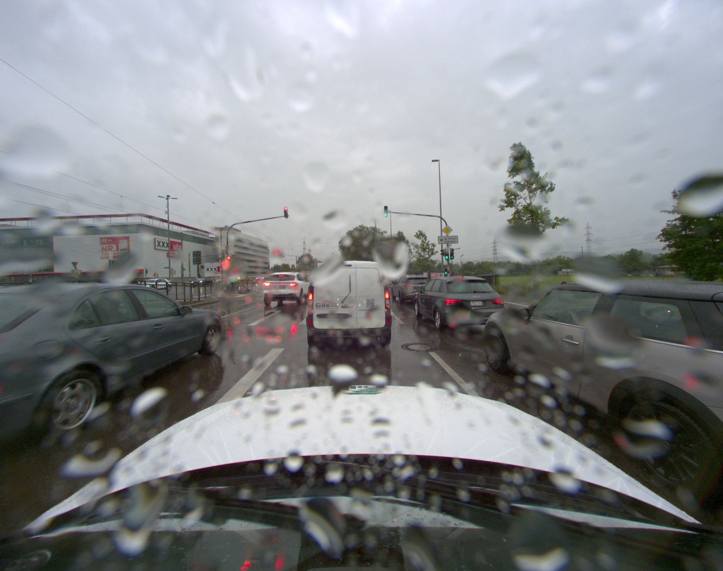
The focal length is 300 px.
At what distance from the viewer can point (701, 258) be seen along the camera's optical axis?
1132 inches

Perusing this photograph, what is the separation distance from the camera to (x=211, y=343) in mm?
5616

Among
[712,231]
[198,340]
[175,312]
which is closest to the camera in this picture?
[175,312]

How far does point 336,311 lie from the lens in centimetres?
589

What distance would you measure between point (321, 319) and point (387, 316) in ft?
4.28

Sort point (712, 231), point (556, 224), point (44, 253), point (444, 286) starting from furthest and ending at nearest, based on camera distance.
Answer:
point (712, 231) → point (44, 253) → point (556, 224) → point (444, 286)

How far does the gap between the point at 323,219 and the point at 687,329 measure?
5.00m

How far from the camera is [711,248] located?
32.4m

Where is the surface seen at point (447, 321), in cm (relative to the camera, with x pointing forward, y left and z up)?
(739, -208, -85)

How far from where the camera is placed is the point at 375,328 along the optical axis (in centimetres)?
592

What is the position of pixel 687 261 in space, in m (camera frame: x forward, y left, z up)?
(30.53, -32.23, 2.43)

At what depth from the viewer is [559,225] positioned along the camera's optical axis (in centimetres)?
1579

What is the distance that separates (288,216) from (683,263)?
39634 mm

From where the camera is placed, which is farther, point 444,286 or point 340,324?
point 444,286

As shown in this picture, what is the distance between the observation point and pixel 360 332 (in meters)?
5.88

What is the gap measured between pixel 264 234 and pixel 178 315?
991 centimetres

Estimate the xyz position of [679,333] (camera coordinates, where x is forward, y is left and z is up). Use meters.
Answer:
(2.30, -2.35, -0.35)

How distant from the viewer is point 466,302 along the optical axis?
24.1 ft

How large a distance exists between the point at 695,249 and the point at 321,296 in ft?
142

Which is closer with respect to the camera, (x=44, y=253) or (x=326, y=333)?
(x=326, y=333)

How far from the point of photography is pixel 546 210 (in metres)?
15.3

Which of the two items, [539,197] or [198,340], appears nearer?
[198,340]

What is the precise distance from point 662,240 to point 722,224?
529cm
